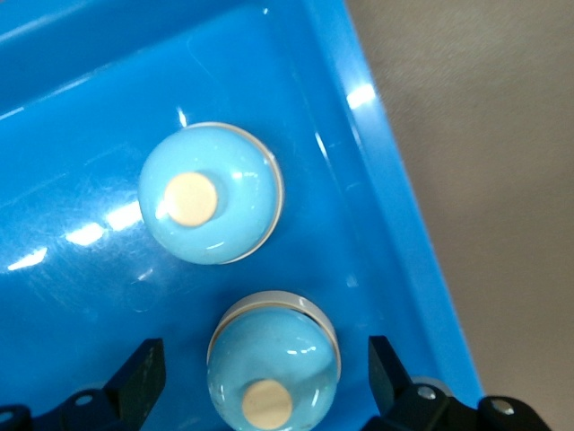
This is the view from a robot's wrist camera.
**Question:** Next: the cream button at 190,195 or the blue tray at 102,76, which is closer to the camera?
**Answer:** The cream button

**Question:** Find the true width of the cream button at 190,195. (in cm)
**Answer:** Approx. 1.9 cm

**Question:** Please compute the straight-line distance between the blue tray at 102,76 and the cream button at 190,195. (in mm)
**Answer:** Approx. 88 mm

